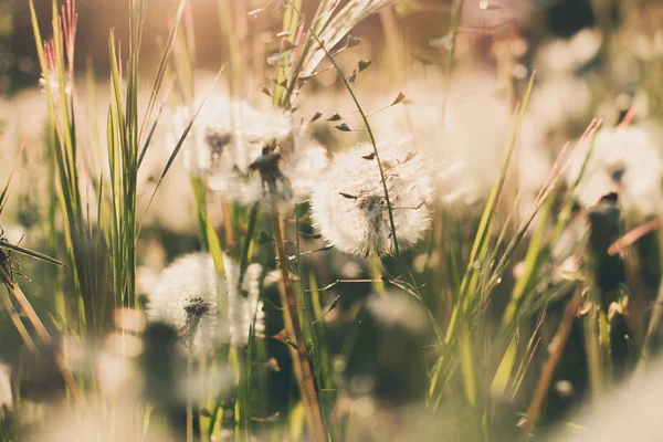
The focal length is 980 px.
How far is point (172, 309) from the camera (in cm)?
42.8
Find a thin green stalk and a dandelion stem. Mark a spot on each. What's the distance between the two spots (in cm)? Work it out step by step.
Thin green stalk: pixel (311, 326), depth: about 36.9 cm
Dandelion stem: pixel (553, 359), depth: about 35.4 cm
Offset in the image plane: about 8.9 cm
Depth offset = 36.9 - 35.4 = 1.5 cm
Straight-line distance = sqrt(offset in the image plane^2 + depth offset^2) = sqrt(8.9^2 + 1.5^2) = 9.0 cm
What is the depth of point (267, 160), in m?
0.37
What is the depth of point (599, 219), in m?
0.34
